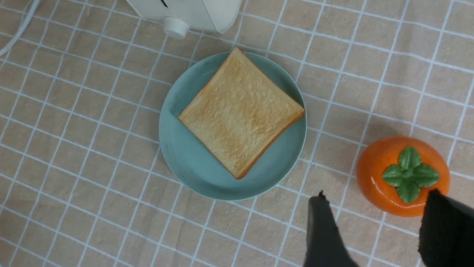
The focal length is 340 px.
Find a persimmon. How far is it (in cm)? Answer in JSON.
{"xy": [401, 174], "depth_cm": 33.3}
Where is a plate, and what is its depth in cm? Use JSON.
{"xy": [177, 155], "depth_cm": 43.2}
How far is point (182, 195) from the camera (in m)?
0.431
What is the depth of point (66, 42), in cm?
50.0
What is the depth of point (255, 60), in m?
0.423
